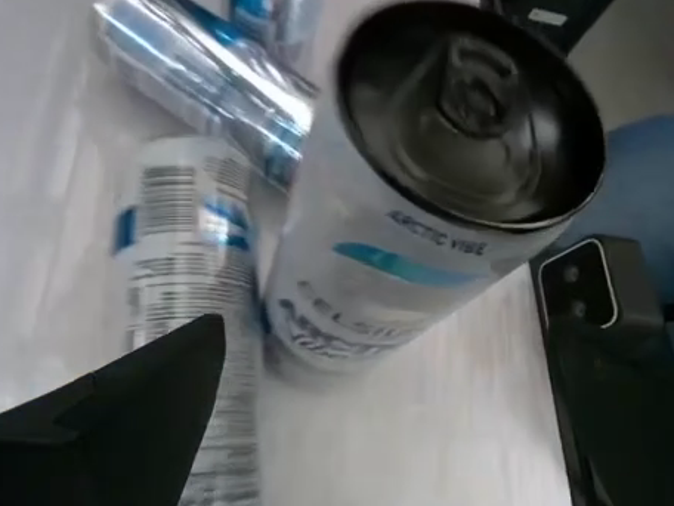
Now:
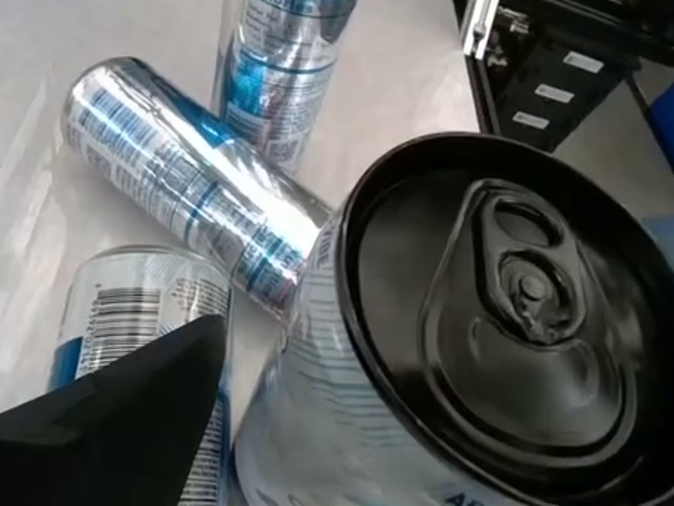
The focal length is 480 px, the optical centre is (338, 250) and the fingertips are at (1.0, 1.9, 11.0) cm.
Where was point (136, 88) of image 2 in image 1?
out of view
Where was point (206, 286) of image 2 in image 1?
[229, 163]
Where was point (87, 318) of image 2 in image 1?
[138, 190]
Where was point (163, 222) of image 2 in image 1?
[187, 121]
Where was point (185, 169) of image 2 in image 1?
[203, 71]
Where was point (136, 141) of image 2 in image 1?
[157, 48]
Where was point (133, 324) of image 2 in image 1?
[174, 192]
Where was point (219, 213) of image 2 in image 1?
[236, 109]
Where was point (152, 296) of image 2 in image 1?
[187, 171]
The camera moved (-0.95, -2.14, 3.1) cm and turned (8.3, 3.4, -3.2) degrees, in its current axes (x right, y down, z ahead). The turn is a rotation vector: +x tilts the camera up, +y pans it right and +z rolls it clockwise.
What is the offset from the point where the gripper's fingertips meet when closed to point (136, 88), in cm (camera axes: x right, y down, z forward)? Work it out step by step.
Match in image 1: out of view, so can't triangulate
Depth by eye ≈ 19.9 cm
Right of the camera = (x - centre x) · depth / focal length = (136 - 338) · 19.9 / 480 = -8.4 cm
Down from the camera = (y - centre y) · depth / focal length = (88 - 250) · 19.9 / 480 = -6.7 cm
Offset = (right, down, depth) - fingertips = (-8.4, -6.7, 19.9) - (1.0, 1.9, 11.0) = (-9.4, -8.6, 8.9) cm
Is that point where the fingertips would close? no
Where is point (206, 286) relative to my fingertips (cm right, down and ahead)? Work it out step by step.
Match in image 1: (229, 163)
Lens distortion: small
Corrected for the turn = (229, 163) rotated by (-8.3, -3.4, 3.2) degrees = (204, 226)
Parallax in y = 226 - 286 = -60 px
Pixels from centre = 226 - 250 = -24 px
Depth = (focal length · move down - pixels from centre · move ahead) / parallax = (480 · (-2.14) - (-24) · 3.1) / (-60) = (-1027.2 - (-74.4)) / (-60) = -952.8 / (-60) = 15.9 cm
Right of the camera = (x - centre x) · depth / focal length = (206 - 338) · 15.9 / 480 = -4.4 cm
Down from the camera = (y - centre y) · depth / focal length = (286 - 250) · 15.9 / 480 = 1.2 cm
Offset = (right, down, depth) - fingertips = (-4.4, 1.2, 15.9) - (1.0, 1.9, 11.0) = (-5.4, -0.7, 4.9) cm
Is that point where the fingertips would close? no
